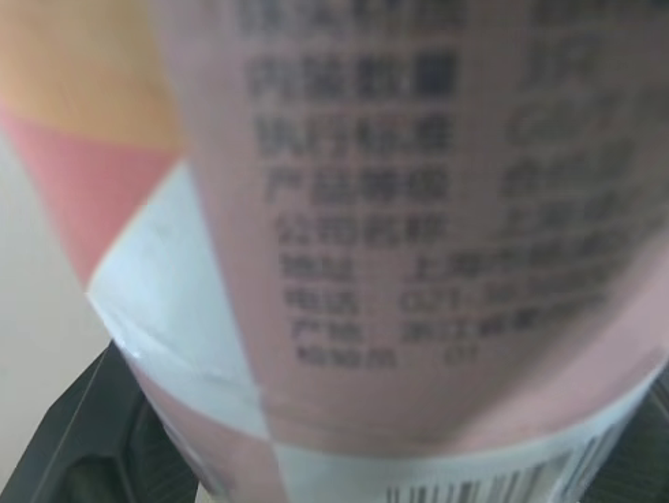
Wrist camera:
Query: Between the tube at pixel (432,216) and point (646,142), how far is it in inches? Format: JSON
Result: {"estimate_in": 0.7}
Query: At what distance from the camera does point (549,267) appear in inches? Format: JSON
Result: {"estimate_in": 1.8}
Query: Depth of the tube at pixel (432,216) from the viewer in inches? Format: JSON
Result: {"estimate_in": 1.6}
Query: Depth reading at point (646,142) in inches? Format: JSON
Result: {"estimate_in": 1.7}
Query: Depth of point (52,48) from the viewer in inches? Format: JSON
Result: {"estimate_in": 1.7}
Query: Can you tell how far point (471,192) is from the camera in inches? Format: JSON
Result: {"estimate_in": 1.6}
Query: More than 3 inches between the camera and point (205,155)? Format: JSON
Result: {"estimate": false}
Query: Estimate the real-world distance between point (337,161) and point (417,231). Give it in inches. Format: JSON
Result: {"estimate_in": 0.3}
